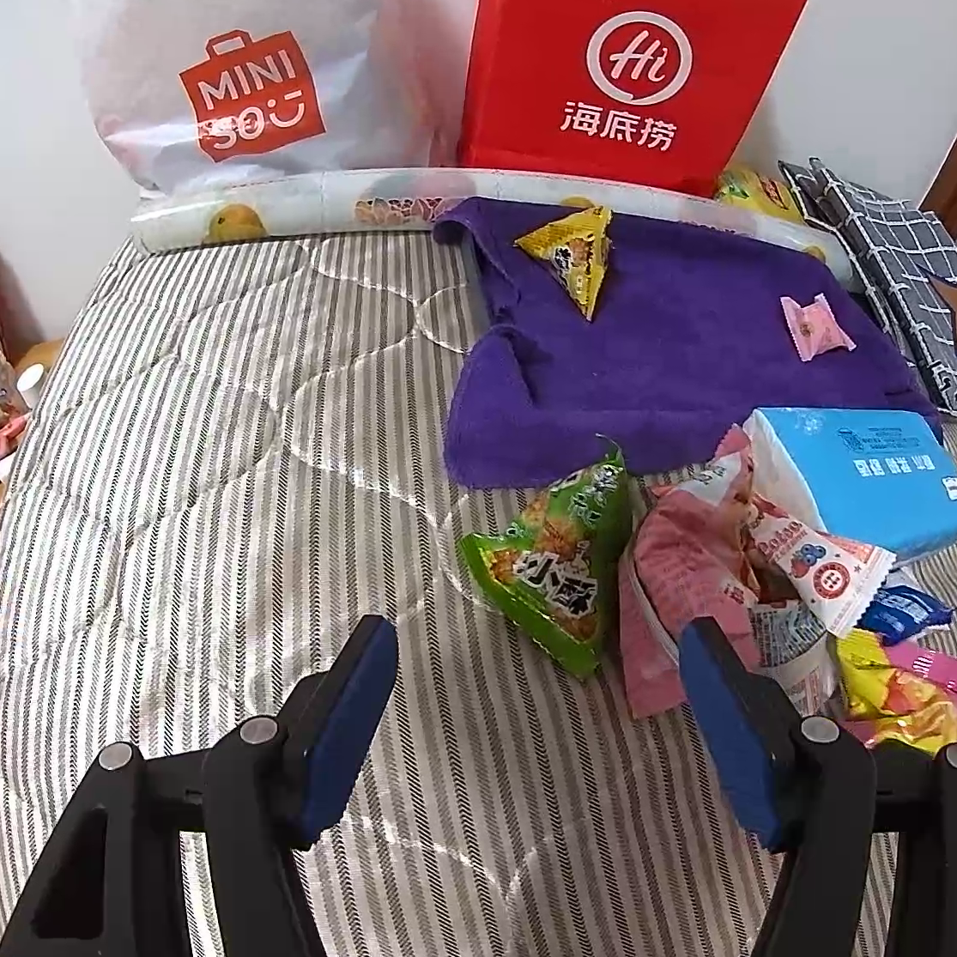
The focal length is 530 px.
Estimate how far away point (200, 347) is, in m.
0.254
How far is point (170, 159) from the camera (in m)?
0.249
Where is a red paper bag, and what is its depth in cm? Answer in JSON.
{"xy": [626, 50], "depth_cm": 29.0}
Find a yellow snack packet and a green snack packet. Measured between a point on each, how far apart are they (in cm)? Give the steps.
Yellow snack packet: at (573, 248), depth ≈ 29.9 cm
Green snack packet: at (549, 573), depth ≈ 19.3 cm
Difference in the image plane ≈ 18.0 cm
Depth difference = 29.9 − 19.3 = 10.6 cm
Total distance = √(difference in the image plane² + depth difference²) = √(18.0² + 10.6²) = 20.9 cm
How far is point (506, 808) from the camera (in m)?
0.167
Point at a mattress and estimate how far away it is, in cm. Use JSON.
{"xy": [230, 480], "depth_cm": 21.7}
